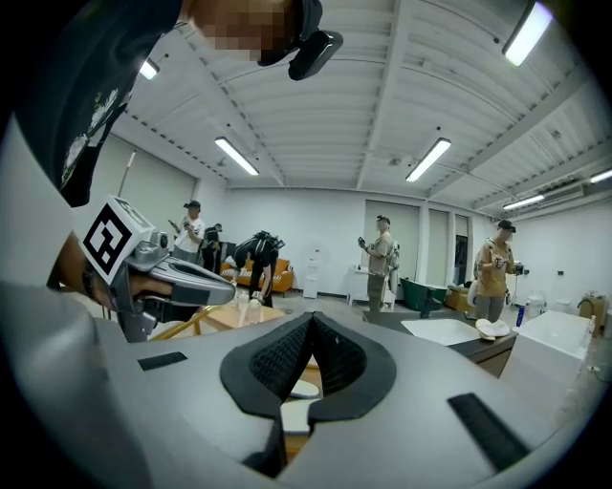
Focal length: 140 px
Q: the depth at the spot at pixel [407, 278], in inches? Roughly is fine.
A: 127 inches
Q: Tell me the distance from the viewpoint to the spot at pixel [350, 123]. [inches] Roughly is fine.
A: 63 inches
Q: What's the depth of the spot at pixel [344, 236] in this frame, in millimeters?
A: 3375 millimeters
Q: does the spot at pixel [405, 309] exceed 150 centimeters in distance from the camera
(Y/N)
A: Y
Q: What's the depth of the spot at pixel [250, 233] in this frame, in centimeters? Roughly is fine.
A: 374 centimeters
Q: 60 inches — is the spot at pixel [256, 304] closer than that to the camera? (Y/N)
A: Y
